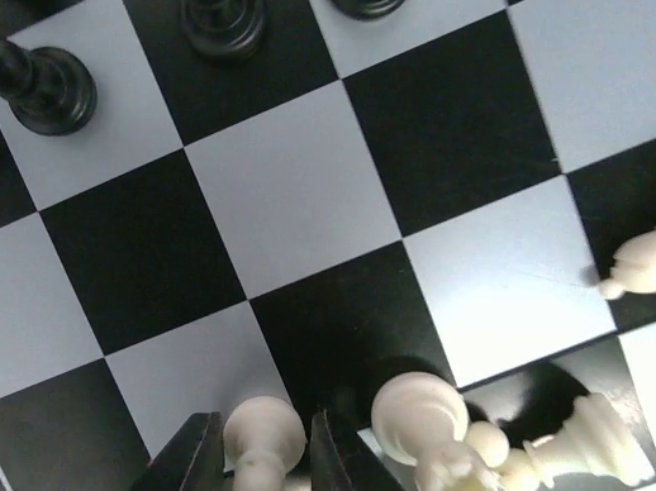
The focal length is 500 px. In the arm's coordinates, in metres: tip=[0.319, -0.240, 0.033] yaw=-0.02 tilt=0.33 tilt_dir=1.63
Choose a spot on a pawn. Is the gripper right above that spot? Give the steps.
Pawn: pixel (265, 451)
Going straight down, the gripper lands at: (268, 444)
Gap right in the picture ≈ 0.000 m
Gap up in the picture ≈ 0.002 m
Picture right, in the arm's axes = (cos(yaw), sin(yaw)) = (cos(-0.02), sin(-0.02)) = (1.000, -0.020)
Picture up, in the arm's axes = (-sin(yaw), cos(yaw)) = (0.020, 1.000)
Move = gap right × picture right + gap up × picture up = 0.000 × (1.000, -0.020) + 0.002 × (0.020, 1.000) = (0.000, 0.002) m
Target = tip + move = (0.319, -0.240) + (0.000, 0.002) = (0.319, -0.238) m
Length of the move = √(0.000² + 0.002²) = 0.002 m
Lined up (within 0.02 m)? 0.002 < 0.02, so yes
